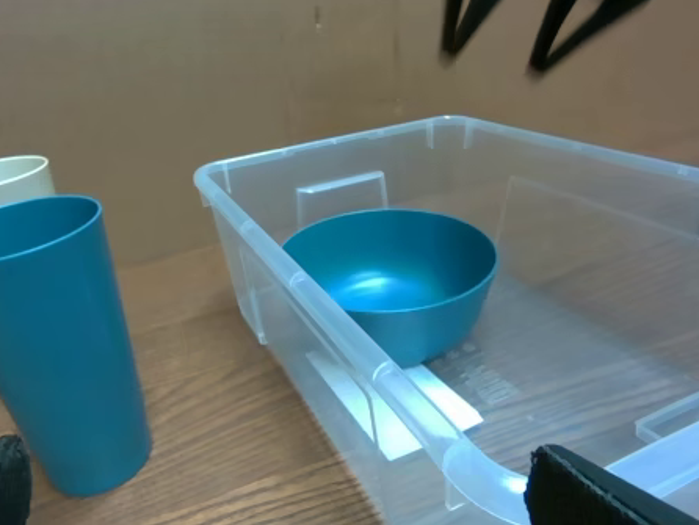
**Gripper fingertips to the blue bowl at pixel (400, 264), straight line: more than 200 mm? Return JSON.**
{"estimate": true}

**Across the image, toward the blue bowl at pixel (400, 264), which way does the container at pixel (616, 361) need to go? Left or right? Return JSON.**
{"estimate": "left"}

**Hey, in this wrist-cam shot, is the blue bowl at pixel (400, 264) down or up from the container at pixel (616, 361)? Return JSON.**
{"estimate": "up"}

**To sit in the horizontal centre of the image, should the dark blue tall cup at pixel (18, 264) move right or left? Return JSON.**
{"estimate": "right"}

**Thinking about the dark blue tall cup at pixel (18, 264), would the container at pixel (616, 361) need to go farther away from the camera or closer to the camera to end up in the same spot? Return JSON.**
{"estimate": "closer"}

